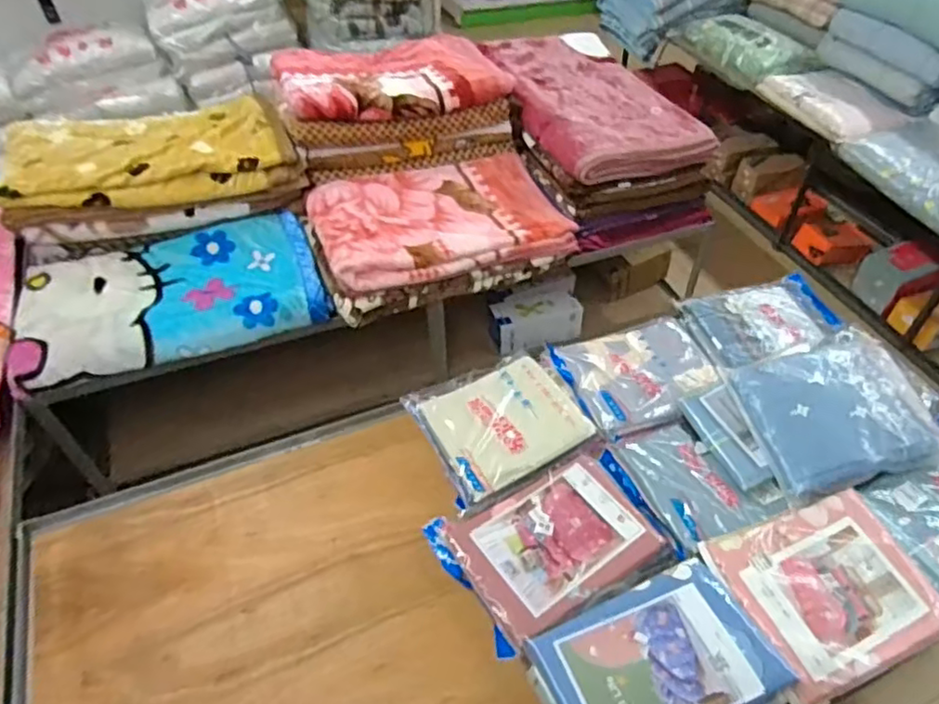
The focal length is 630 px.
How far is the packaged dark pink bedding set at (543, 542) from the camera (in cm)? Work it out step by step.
Opposite edges: (473, 590), (625, 496)
Physical size ≈ 34.1 cm
Apparent size = √((625 − 473)² + (590 − 496)²) = 179 px
Depth = focal length × physical size ÷ apparent size = 630 × 34.1 ÷ 179 = 120.0 cm
